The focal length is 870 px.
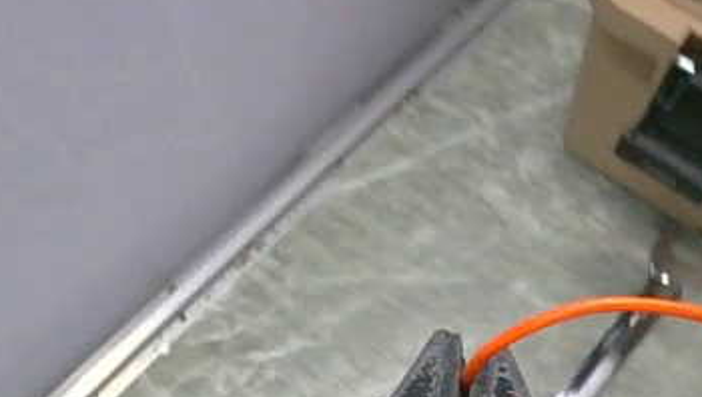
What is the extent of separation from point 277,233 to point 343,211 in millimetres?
42

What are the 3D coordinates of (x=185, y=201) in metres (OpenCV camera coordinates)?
(-0.090, 0.003, 0.518)

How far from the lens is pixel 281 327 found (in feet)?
1.66

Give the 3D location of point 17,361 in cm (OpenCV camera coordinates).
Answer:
(-16.8, 8.5, 47.8)

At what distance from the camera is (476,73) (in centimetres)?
60.2

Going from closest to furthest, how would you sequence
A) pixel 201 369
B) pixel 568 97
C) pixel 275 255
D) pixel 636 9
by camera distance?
pixel 636 9 < pixel 201 369 < pixel 275 255 < pixel 568 97

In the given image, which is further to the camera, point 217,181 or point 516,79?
point 516,79

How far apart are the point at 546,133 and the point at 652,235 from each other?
0.329ft

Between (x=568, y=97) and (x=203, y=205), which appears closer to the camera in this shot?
(x=203, y=205)

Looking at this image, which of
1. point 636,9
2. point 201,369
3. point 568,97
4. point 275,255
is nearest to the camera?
point 636,9

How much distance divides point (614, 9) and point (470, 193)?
0.582 feet

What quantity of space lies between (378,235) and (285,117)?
3.68 inches

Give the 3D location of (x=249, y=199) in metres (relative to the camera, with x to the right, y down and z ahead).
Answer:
(-0.061, 0.001, 0.575)

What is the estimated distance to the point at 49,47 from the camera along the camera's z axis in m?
0.38

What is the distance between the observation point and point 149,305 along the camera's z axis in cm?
53.1

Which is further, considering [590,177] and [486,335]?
[590,177]

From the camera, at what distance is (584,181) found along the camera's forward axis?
554 millimetres

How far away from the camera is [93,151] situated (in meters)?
0.43

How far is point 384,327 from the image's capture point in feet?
1.65

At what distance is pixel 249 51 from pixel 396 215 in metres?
0.13

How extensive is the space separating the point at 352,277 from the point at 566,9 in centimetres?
27.1

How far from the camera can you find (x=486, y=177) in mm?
557

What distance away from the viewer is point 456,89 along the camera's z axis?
1.948 feet
